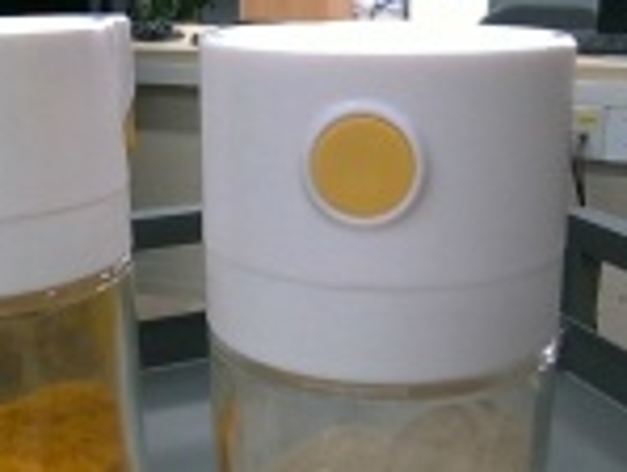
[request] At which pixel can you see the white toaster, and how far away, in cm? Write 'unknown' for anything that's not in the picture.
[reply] unknown
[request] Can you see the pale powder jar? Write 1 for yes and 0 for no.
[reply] 1
